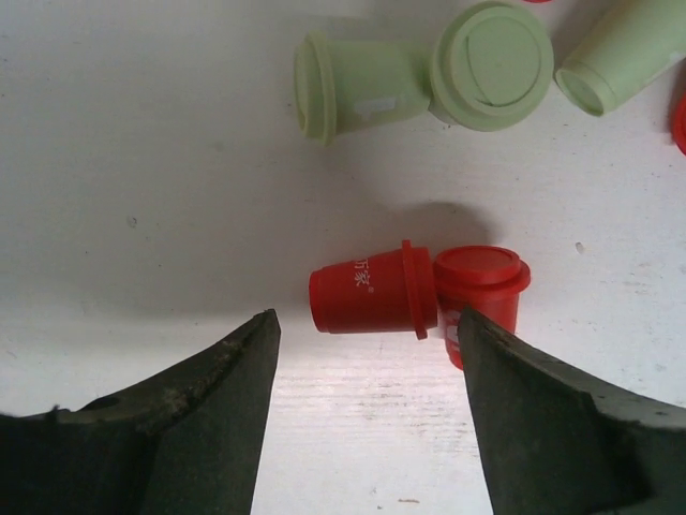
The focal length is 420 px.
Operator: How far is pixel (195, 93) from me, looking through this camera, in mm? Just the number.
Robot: 157
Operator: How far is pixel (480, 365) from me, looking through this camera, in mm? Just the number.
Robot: 121
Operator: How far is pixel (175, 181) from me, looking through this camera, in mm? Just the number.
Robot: 162
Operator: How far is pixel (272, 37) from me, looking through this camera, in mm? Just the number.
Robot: 154
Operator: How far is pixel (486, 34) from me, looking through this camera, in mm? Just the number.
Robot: 119
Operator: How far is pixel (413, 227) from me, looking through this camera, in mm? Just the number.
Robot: 169
